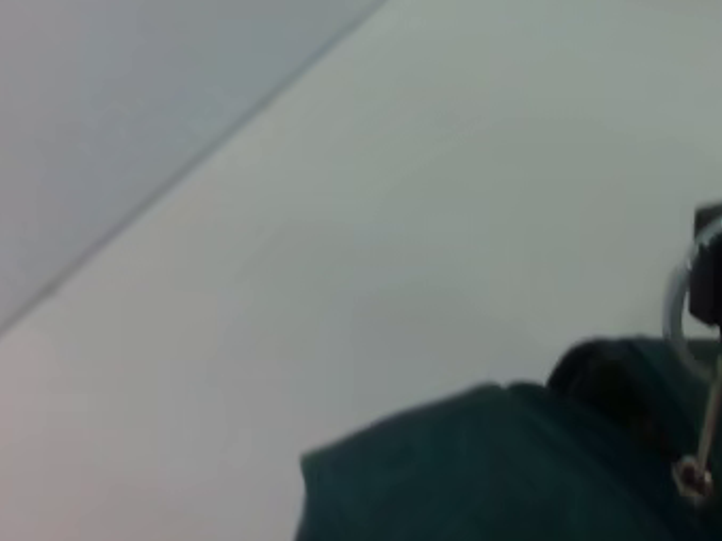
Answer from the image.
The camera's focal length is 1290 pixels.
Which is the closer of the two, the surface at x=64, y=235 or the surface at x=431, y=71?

the surface at x=64, y=235

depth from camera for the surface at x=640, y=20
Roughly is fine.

~60 centimetres

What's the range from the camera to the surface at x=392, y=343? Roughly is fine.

~48 centimetres

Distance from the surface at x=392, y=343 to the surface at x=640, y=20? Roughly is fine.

~22 centimetres

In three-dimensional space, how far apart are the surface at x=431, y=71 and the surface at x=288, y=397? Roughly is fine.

~19 centimetres

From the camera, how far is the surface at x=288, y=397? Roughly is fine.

~47 centimetres

